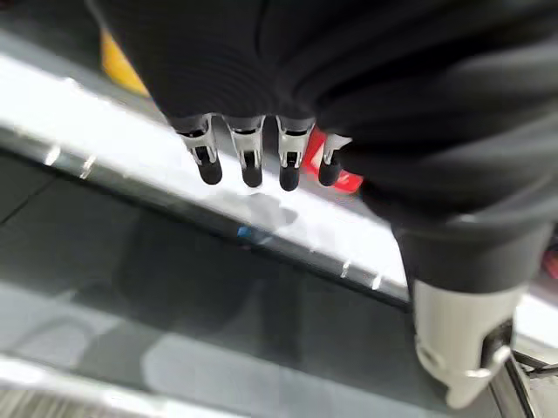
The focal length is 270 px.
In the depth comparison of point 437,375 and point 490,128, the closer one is point 490,128.
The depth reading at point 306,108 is 6.7 cm.
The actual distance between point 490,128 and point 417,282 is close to 3.8 cm.
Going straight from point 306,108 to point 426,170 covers 3.4 cm.
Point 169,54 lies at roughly 6.1 cm from the camera.
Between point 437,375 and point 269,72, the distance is 10.3 cm.
